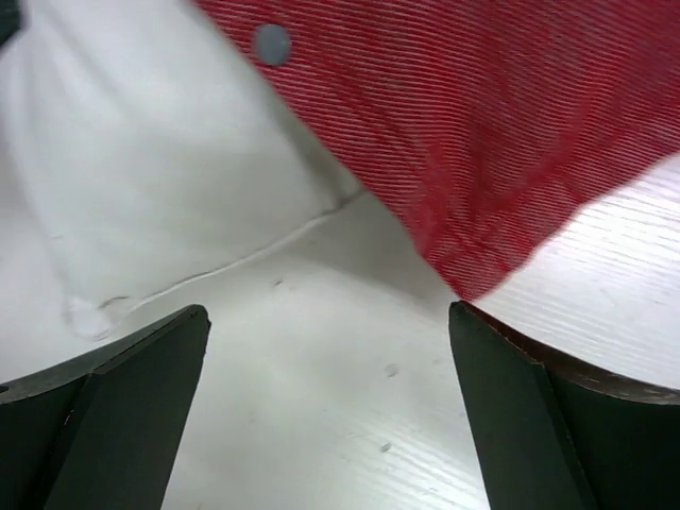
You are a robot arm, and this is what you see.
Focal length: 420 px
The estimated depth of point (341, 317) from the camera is 25.3 centimetres.
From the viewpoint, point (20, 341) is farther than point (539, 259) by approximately 5.8 centimetres.
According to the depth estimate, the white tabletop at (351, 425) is 24.7 centimetres from the camera.
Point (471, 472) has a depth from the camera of 23.3 centimetres.
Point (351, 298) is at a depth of 25.3 centimetres.
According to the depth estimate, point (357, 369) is 24.9 centimetres from the camera.
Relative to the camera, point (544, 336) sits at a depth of 23.1 centimetres.
